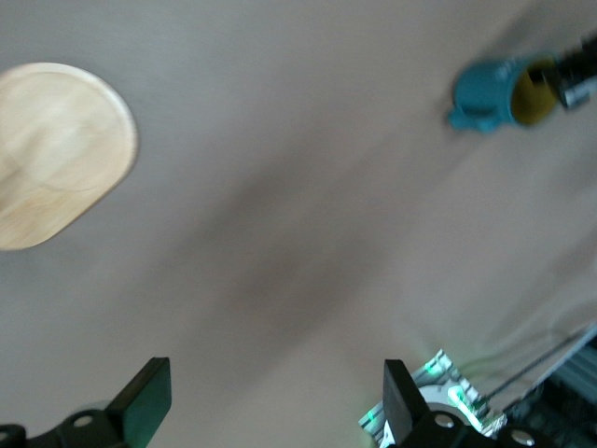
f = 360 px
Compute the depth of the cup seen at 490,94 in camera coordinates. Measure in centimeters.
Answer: 41.7 cm
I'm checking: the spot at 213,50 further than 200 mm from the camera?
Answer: Yes
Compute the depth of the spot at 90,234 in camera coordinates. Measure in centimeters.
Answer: 41.3 cm
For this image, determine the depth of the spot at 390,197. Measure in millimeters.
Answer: 506 mm
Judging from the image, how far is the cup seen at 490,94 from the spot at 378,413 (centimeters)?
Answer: 53.7 cm
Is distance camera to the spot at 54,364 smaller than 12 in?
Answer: No
